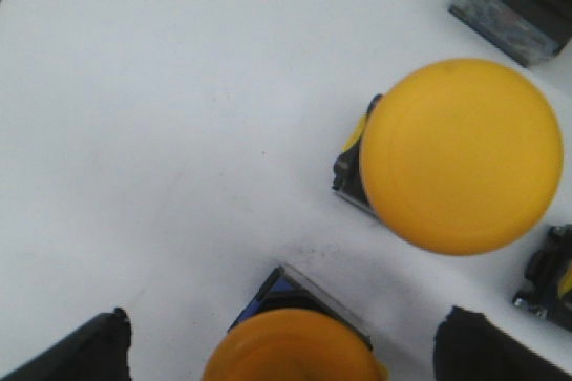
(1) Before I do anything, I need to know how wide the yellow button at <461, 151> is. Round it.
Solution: 4 cm
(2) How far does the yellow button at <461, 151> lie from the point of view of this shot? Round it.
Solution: 10 cm
